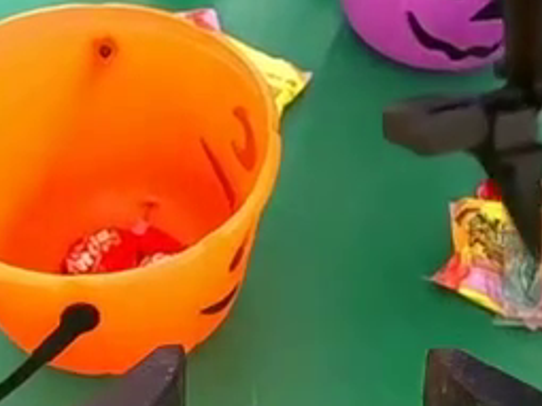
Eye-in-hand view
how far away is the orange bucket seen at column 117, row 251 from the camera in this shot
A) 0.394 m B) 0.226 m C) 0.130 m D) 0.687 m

A)

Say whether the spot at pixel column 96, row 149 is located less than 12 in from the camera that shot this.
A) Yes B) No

B)

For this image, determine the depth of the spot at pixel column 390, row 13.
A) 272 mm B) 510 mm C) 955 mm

B)

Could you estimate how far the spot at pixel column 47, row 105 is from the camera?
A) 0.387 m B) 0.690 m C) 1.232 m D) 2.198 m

A)

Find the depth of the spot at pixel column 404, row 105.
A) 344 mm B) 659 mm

A)

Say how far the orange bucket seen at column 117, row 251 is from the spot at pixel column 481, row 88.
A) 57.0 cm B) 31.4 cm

B)

